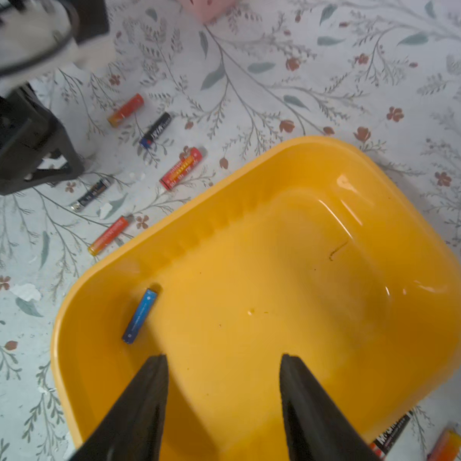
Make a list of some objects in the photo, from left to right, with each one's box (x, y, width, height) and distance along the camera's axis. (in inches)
- blue crayon: [122, 289, 36, 55]; 8.6 in
- red crayon: [160, 148, 43, 43]; 9.9 in

